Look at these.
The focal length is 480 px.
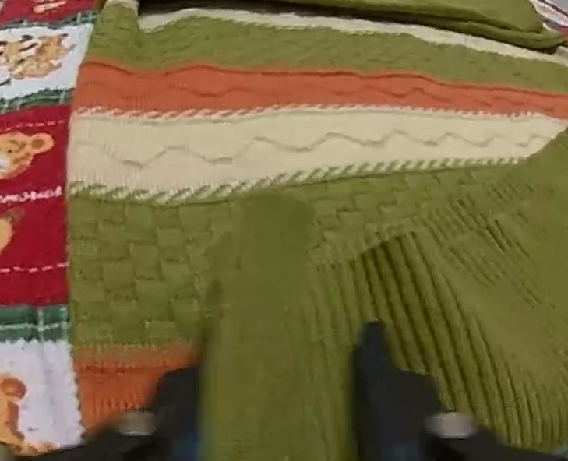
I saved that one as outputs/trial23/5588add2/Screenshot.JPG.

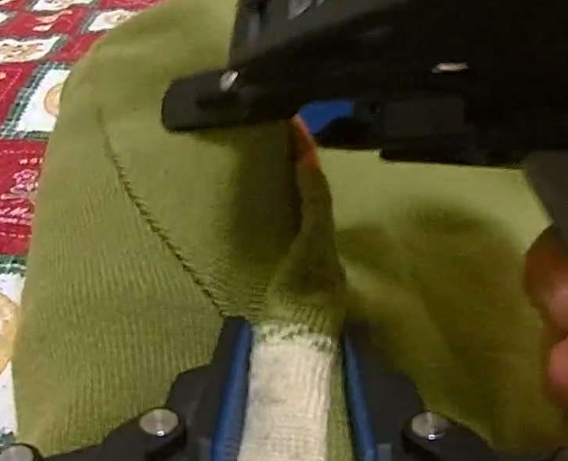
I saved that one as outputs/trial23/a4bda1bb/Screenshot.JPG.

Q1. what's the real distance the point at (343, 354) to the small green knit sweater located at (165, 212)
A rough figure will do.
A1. 61 millimetres

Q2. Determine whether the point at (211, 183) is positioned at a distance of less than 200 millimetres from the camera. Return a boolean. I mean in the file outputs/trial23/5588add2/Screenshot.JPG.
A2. true

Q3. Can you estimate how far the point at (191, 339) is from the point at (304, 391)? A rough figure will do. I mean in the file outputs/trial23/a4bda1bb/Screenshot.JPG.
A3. 30 millimetres

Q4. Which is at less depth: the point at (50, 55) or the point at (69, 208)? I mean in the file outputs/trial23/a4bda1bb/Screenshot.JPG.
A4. the point at (69, 208)

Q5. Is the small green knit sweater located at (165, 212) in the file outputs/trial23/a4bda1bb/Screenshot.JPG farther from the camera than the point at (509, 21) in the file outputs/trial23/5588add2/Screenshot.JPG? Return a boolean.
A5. false

